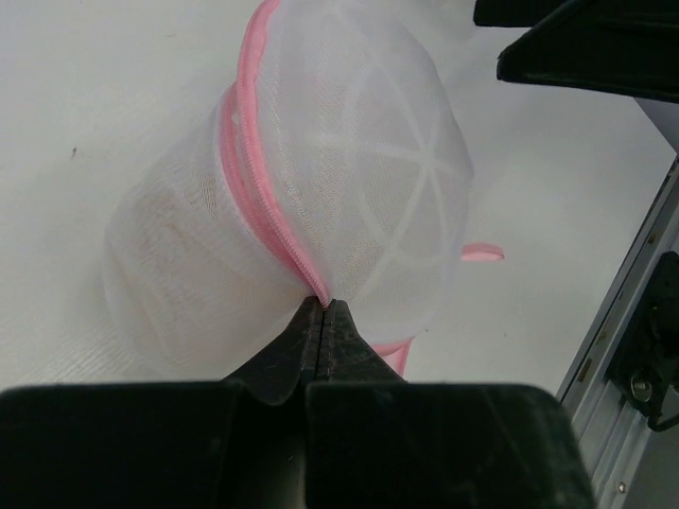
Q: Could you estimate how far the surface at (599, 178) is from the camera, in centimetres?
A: about 48.4 cm
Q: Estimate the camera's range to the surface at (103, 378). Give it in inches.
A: about 9.8 in
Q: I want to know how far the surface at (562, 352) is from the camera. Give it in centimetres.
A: about 39.9 cm
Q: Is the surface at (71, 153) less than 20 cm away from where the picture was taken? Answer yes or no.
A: no
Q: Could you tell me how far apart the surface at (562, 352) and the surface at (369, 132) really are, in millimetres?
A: about 346 mm
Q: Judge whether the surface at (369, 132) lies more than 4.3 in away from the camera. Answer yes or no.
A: yes
